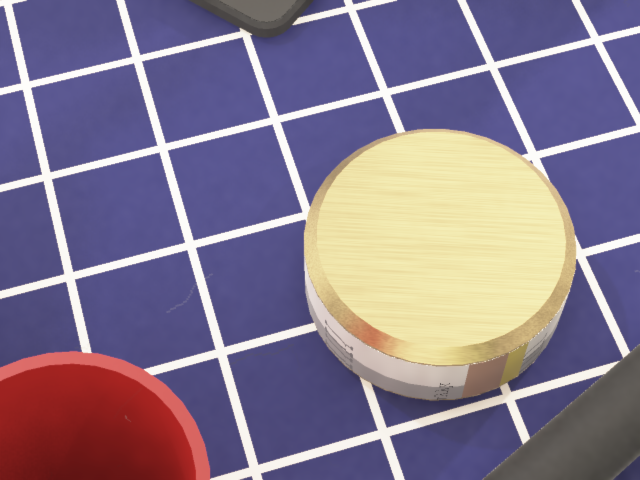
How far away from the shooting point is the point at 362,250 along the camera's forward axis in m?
0.38

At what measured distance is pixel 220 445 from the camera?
38.7cm

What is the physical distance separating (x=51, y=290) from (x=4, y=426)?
127mm

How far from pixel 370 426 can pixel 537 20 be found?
177 millimetres

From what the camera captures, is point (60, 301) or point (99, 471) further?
point (60, 301)

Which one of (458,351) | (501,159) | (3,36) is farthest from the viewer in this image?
(3,36)

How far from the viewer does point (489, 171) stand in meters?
0.40

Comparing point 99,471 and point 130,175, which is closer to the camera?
point 99,471

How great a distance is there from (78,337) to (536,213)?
153 mm

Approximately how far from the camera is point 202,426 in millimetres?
391

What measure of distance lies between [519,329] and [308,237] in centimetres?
7.1

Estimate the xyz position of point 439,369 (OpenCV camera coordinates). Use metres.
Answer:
(0.036, 0.039, 0.369)

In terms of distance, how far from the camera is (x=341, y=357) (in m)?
0.39

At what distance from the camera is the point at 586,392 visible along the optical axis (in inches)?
14.75

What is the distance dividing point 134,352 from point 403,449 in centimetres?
9.2

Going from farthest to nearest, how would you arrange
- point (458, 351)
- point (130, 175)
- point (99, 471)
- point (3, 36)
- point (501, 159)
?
point (3, 36) → point (130, 175) → point (501, 159) → point (458, 351) → point (99, 471)

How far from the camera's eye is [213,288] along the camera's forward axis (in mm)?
415

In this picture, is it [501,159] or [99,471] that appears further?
[501,159]

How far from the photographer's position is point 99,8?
0.48m

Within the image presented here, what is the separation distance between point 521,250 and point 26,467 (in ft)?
0.53

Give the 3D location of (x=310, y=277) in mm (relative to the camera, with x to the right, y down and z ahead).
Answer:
(-3, 12, 382)

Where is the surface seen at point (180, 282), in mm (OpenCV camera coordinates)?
(-47, 14, 416)

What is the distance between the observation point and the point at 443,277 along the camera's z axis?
37.7cm
